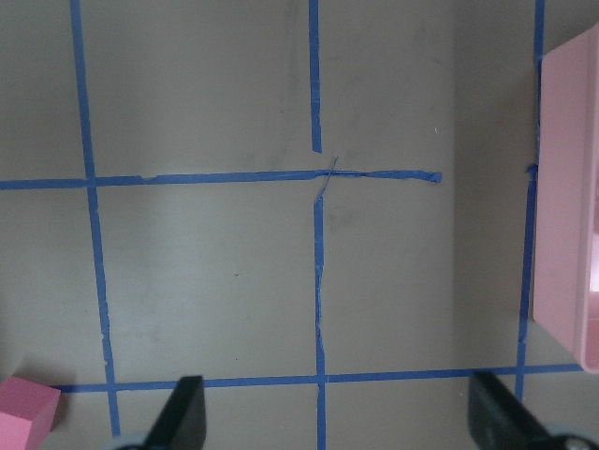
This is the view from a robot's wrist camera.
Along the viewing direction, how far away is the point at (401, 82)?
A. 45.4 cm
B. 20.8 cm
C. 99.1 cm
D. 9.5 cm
A. 45.4 cm
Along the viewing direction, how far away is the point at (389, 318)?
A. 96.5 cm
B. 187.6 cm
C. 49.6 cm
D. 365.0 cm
C. 49.6 cm
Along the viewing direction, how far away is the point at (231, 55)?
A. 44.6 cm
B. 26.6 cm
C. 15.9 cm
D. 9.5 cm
A. 44.6 cm
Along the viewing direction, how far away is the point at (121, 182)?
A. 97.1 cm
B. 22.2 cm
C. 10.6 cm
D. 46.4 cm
D. 46.4 cm
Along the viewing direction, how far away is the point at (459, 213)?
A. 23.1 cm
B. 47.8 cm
B. 47.8 cm
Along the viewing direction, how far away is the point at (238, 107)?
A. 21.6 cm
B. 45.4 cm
B. 45.4 cm
